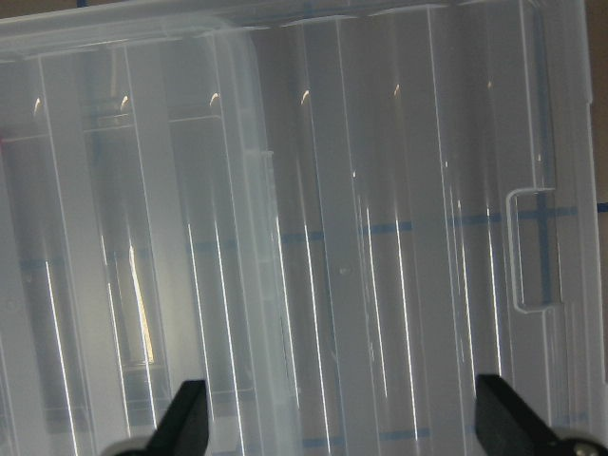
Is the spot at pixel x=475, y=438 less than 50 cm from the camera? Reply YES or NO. YES.
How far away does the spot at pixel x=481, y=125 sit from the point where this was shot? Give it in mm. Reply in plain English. The camera is separated from the spot at pixel x=481, y=125 by 304 mm.
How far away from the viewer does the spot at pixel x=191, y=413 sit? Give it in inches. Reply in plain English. From the lens, the spot at pixel x=191, y=413 is about 5.0 in away.
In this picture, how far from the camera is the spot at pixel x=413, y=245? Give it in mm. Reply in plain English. The spot at pixel x=413, y=245 is at a depth of 314 mm.
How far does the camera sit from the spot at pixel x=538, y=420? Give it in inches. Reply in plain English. Seen from the camera, the spot at pixel x=538, y=420 lies at a depth of 4.5 in.
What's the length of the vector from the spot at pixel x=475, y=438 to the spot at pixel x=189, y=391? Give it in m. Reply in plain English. Measured point to point, the spot at pixel x=475, y=438 and the spot at pixel x=189, y=391 are 0.272 m apart.
